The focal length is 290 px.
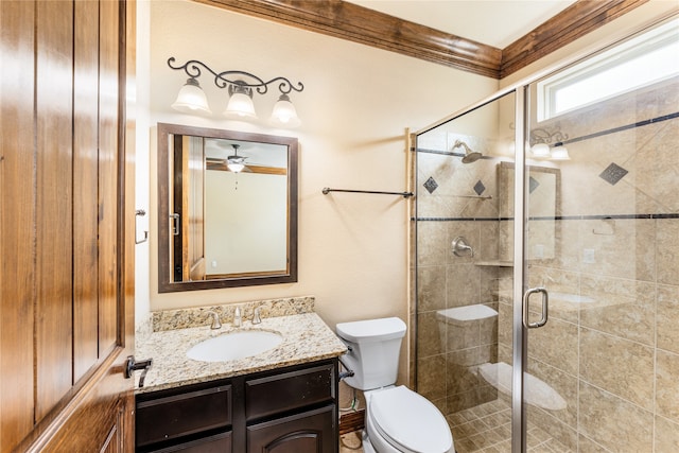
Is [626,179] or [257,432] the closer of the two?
[257,432]

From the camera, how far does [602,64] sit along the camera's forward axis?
4.51 ft

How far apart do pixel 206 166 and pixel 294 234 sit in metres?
0.61

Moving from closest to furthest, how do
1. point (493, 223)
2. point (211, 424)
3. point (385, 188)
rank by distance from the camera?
1. point (211, 424)
2. point (493, 223)
3. point (385, 188)

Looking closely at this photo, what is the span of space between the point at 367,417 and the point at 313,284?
2.50ft

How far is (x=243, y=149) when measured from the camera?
1.64 m

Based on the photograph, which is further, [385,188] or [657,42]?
[385,188]

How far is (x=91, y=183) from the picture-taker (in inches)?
24.3

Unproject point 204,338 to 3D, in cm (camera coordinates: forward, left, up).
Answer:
(140, 65, -54)

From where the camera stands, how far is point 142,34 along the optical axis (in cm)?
138

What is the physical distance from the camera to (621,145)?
1.40 metres

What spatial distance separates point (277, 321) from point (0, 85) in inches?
56.9

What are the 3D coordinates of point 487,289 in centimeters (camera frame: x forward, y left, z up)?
(173, -88, -37)

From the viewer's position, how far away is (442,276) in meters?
1.96

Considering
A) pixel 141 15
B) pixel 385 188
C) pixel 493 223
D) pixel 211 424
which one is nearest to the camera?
pixel 211 424

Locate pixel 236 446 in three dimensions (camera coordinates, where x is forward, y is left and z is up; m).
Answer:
(1.14, 0.40, -0.86)

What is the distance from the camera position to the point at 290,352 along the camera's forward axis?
4.11 ft

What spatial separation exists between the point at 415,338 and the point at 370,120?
1561 millimetres

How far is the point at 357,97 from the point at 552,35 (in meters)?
1.40

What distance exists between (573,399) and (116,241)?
222 cm

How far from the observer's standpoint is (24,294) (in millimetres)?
422

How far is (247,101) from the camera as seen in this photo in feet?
5.16
